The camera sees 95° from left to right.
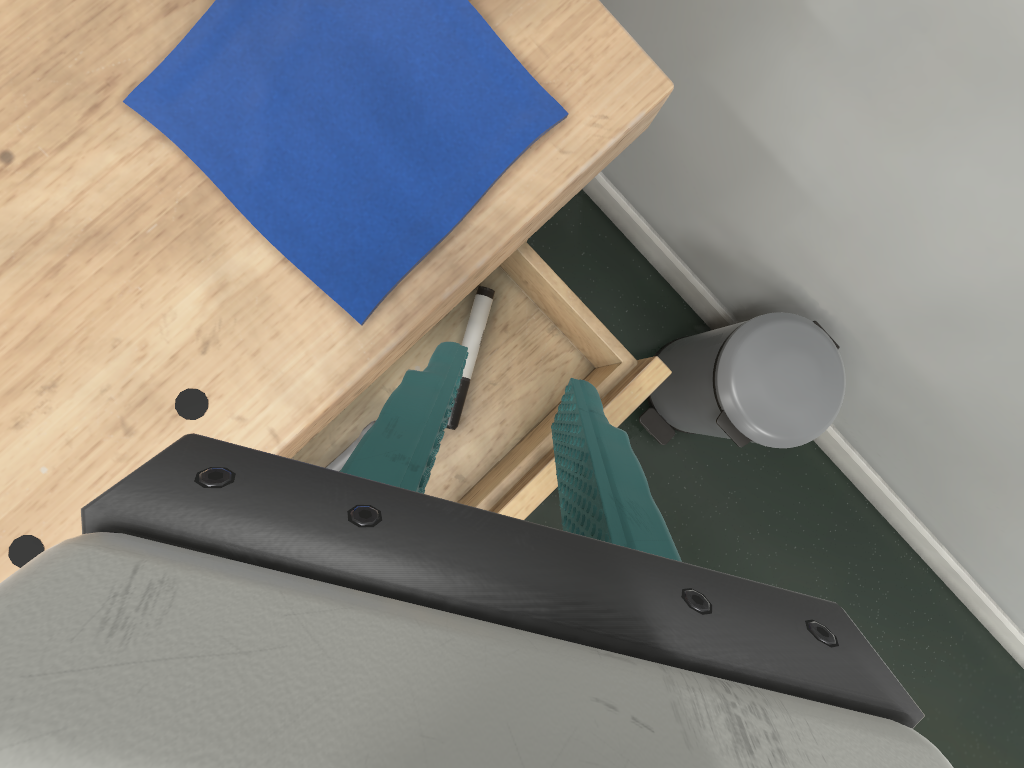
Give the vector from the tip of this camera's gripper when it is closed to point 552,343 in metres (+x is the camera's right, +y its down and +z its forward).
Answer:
(0.040, -0.041, 0.273)

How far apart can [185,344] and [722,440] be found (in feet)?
3.980

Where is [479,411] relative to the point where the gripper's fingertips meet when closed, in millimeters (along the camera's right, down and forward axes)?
(-31, 24, 264)

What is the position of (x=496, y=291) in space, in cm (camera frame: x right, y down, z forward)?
(-1.5, -8.9, 45.5)

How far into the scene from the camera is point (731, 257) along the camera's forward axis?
3.204 feet

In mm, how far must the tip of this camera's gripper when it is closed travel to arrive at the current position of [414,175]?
175

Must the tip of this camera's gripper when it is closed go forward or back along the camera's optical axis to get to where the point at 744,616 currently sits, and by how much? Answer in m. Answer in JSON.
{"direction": "back", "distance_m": 0.115}

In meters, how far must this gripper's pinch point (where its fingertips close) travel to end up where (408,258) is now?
0.140

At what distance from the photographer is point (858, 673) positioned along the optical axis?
67 millimetres

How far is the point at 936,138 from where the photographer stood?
541mm

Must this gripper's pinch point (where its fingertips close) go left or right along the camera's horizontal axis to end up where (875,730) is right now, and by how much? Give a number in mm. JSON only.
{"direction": "right", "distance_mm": 45}

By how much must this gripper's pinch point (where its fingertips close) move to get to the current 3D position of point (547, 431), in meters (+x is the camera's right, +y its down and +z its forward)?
(0.030, 0.037, 0.205)

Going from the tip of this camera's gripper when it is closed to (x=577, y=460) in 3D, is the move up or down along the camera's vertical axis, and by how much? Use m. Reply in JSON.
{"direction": "down", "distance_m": 0.021}

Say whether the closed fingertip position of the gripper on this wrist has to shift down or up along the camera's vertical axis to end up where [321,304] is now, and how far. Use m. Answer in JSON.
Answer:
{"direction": "up", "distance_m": 0.050}

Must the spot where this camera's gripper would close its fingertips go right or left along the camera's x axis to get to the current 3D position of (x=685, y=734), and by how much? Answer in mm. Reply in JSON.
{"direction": "right", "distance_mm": 19}

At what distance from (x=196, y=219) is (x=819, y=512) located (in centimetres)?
145.5

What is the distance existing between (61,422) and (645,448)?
1.120 m

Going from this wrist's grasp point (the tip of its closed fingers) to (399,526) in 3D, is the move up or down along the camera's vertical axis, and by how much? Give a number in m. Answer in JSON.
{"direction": "down", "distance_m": 0.018}

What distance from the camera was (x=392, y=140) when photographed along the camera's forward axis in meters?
0.288

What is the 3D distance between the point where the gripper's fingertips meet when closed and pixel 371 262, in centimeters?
15.0
